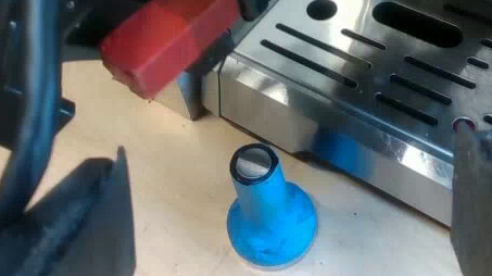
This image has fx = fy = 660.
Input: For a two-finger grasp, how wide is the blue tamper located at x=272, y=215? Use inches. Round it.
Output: About 2 in
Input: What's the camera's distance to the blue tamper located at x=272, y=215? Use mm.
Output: About 340 mm
